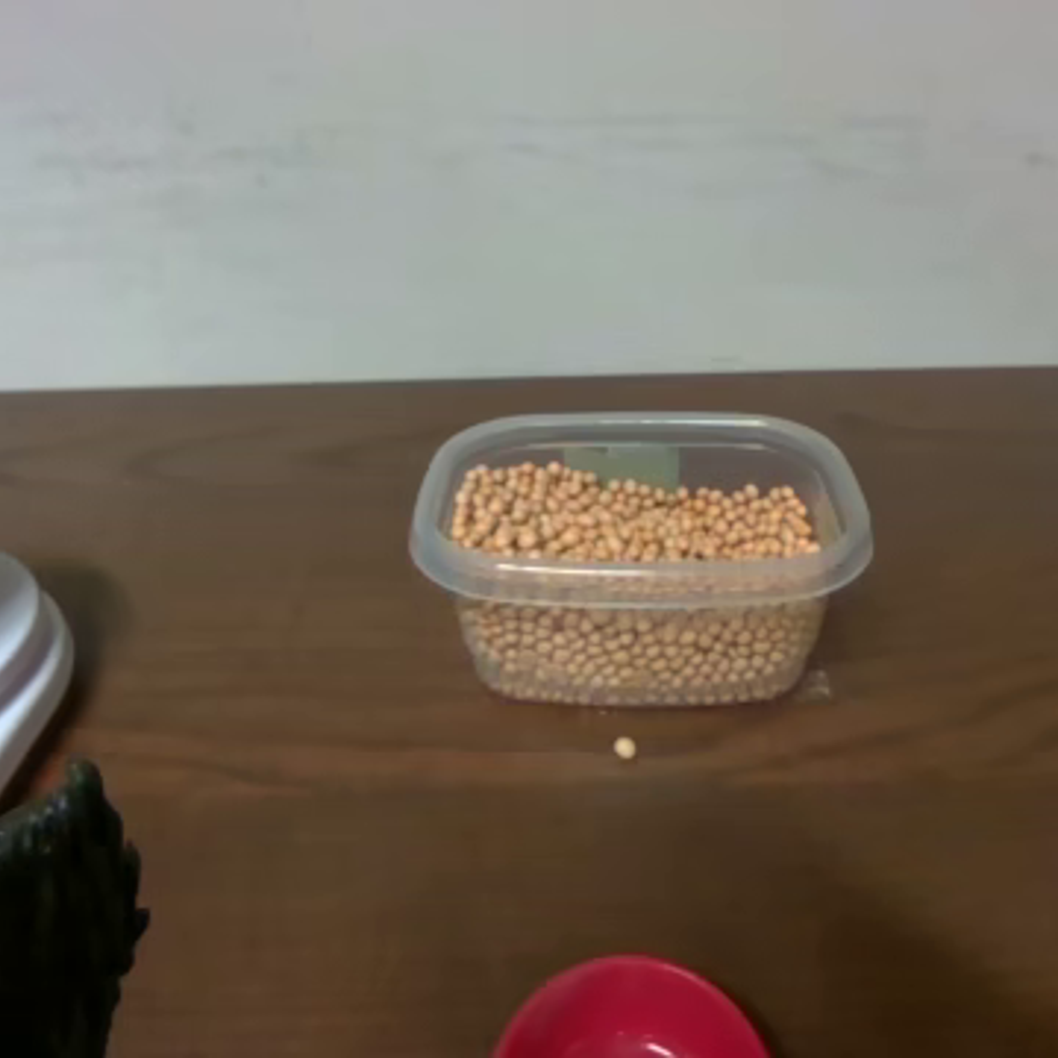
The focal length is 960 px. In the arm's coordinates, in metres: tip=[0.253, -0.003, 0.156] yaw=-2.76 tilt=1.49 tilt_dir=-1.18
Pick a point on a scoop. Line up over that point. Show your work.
Scoop: pixel (624, 1009)
Spot straight below the gripper: below the image
Error right in the image ≈ 0.004 m
Error up in the image ≈ 0.074 m
Image right, in the arm's axes = (cos(yaw), sin(yaw)) = (cos(-2.76), sin(-2.76)) = (-0.928, -0.372)
Image up, in the arm's axes = (-sin(yaw), cos(yaw)) = (0.372, -0.928)
Move = error right · image right + error up · image up = 0.004 · (-0.928, -0.372) + 0.074 · (0.372, -0.928) = (0.024, -0.070) m
New position = tip + move = (0.253, -0.003) + (0.024, -0.070) = (0.277, -0.073) m
Length of the move = √(0.024² + (-0.070)²) = 0.074 m
Lined up to begin with (within 0.02 m)? 0.074 ≥ 0.02, so no
